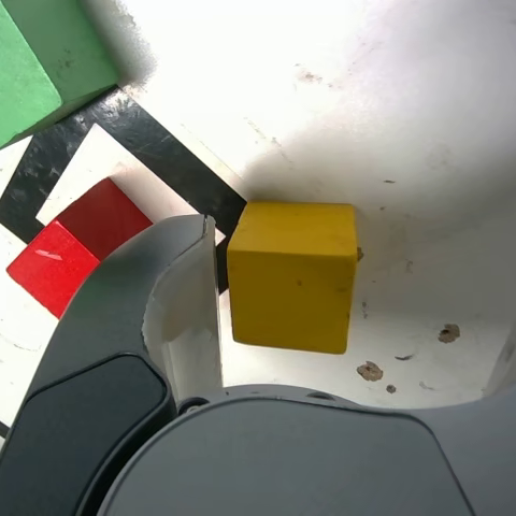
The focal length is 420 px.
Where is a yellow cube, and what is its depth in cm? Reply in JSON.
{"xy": [291, 276], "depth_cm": 13.3}
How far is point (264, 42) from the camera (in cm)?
13.6
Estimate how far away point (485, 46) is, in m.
0.122
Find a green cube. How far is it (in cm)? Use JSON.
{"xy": [0, 62], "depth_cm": 12.0}
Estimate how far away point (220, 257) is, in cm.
18.5
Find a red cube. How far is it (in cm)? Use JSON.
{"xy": [75, 258], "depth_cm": 15.2}
